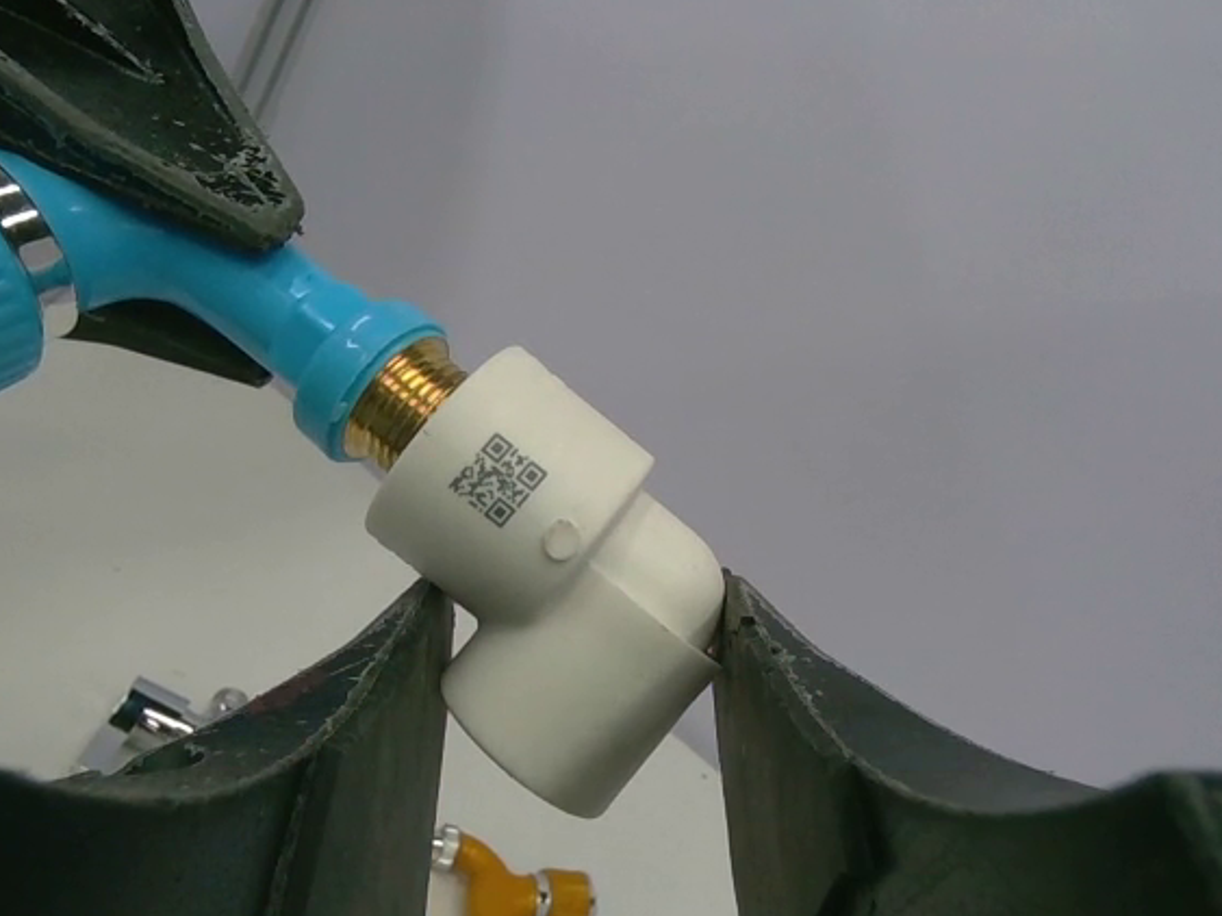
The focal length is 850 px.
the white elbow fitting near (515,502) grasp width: 6 cm.
